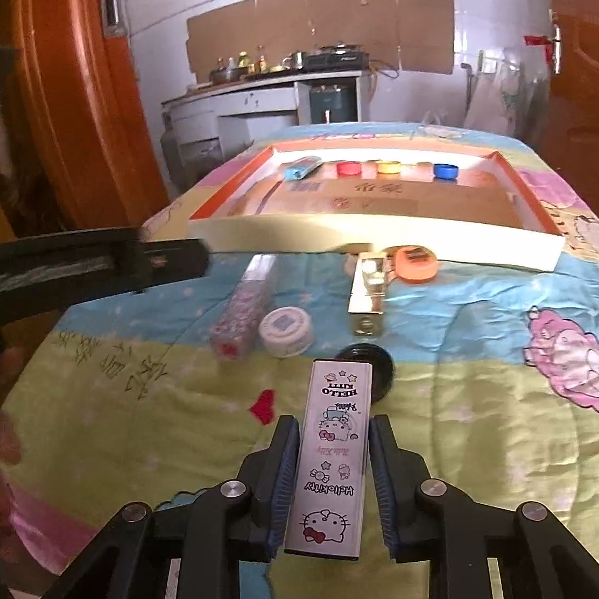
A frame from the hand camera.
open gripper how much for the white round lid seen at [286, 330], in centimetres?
3 cm

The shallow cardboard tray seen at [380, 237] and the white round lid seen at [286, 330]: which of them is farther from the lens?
the shallow cardboard tray

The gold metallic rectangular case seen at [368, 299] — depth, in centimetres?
19 cm

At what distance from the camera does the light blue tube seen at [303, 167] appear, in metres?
0.35 m

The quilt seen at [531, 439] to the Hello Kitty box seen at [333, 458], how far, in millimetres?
97 mm

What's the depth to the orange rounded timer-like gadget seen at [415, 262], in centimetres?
21 cm

